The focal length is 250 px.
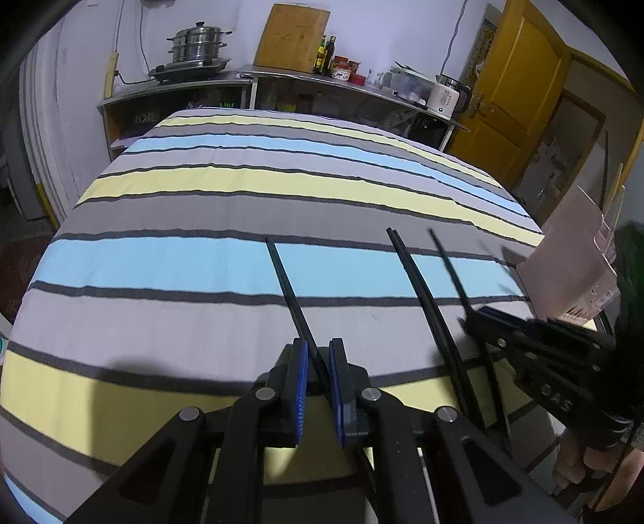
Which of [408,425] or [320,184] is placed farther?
[320,184]

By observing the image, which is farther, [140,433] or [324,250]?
[324,250]

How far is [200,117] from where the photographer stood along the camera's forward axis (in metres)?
0.312

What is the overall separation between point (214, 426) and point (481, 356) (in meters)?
0.174

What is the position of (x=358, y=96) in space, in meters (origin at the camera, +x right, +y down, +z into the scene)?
(0.225, -1.072, 1.121)

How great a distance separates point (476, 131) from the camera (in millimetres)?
1074

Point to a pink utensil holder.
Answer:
[572, 258]

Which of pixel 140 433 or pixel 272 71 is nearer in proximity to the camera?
pixel 140 433

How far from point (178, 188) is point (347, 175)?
175mm

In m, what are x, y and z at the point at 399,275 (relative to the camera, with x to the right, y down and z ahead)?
(0.060, -0.005, 0.177)

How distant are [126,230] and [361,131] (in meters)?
0.412

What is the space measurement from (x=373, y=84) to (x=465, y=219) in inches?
52.01

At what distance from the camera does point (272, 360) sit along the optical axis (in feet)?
0.395

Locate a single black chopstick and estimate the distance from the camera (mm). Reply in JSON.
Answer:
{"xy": [288, 290], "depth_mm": 148}

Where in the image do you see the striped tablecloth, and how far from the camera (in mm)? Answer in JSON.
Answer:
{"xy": [201, 262], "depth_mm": 146}

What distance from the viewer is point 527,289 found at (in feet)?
0.709

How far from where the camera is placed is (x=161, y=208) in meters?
0.166

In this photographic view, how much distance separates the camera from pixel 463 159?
124.2cm

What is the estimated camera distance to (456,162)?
0.451m

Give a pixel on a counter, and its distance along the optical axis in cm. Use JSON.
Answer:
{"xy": [251, 73], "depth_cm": 71.1}

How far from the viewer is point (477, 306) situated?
17.7cm
